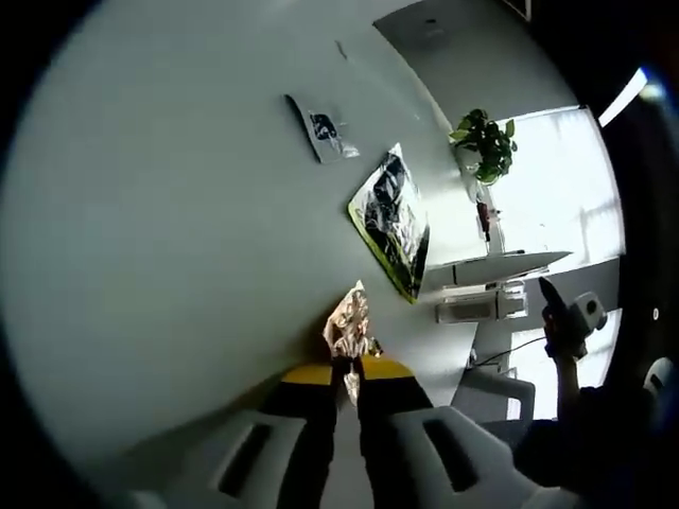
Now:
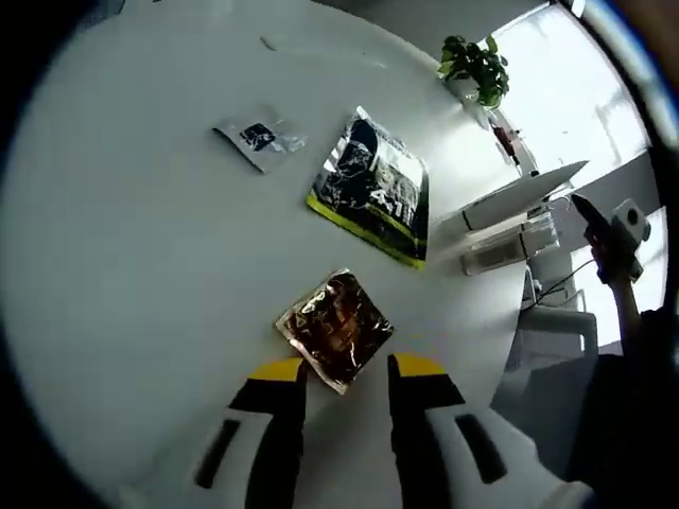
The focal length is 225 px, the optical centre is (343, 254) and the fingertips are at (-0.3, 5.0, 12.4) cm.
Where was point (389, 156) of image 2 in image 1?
[409, 197]
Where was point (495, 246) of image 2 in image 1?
[470, 303]
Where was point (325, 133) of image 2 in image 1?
[370, 153]
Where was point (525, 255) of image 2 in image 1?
[496, 316]
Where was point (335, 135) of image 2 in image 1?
[377, 159]
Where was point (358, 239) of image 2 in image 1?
[376, 260]
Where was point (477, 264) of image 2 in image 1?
[451, 315]
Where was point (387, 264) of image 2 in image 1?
[391, 292]
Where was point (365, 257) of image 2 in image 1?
[378, 279]
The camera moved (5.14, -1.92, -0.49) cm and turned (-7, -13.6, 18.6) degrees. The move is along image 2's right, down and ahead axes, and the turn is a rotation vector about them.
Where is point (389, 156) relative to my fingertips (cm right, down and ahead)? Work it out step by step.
Match in image 1: (409, 197)
Lens distortion: small
Without the rotation = (409, 197) rotated by (7, 13.6, -18.6) degrees = (446, 129)
Parallax in x = 446 − 389 = 57 px
Pixels from centre = 446 − 343 = 103 px
Depth = (focal length × move right − pixels from centre × move ahead) ÷ parallax = (225 × 5.14 − 103 × (-0.49)) ÷ 57 = (1156.5 − (-50.47)) ÷ 57 = 1206.97 ÷ 57 = 21.2 cm
Right of the camera ≈ 4.8 cm
Down from the camera ≈ -10.1 cm
From the fingertips = (right, down, depth) − fingertips = (4.8, -10.1, 21.2) − (-0.3, 5.0, 12.4) = (5.1, -15.1, 8.8) cm
Between the fingers? no
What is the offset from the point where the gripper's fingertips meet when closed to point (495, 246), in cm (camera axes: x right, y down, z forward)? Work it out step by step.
Match in image 1: (470, 303)
Lens distortion: large, but it mostly cancels out here
Without the rotation = (470, 303) rotated by (7, 13.6, -18.6) degrees = (558, 222)
Parallax in x = 558 − 495 = 63 px
Pixels from centre = 558 − 343 = 215 px
Depth = (focal length × move right − pixels from centre × move ahead) ÷ parallax = (225 × 5.14 − 215 × (-0.49)) ÷ 63 = (1156.5 − (-105.35)) ÷ 63 = 1261.85 ÷ 63 = 20.0 cm
Right of the camera ≈ 16.3 cm
Down from the camera ≈ -0.9 cm
From the fingertips = (right, down, depth) − fingertips = (16.3, -0.9, 20.0) − (-0.3, 5.0, 12.4) = (16.6, -5.9, 7.6) cm
Between the fingers? no
